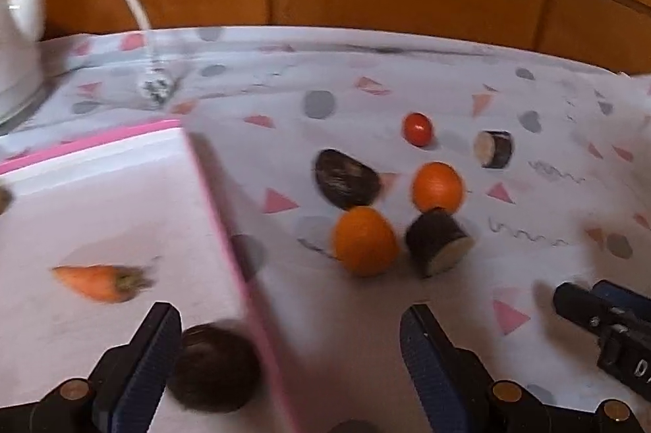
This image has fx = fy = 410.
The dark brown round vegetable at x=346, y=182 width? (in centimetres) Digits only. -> 4.7
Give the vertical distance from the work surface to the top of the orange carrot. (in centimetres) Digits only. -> 1.8
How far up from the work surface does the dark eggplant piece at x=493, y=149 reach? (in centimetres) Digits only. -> 2.7
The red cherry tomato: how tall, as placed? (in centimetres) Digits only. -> 2.1
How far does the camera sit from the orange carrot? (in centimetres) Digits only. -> 19.4
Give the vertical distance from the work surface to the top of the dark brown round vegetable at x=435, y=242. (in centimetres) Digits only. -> 3.0
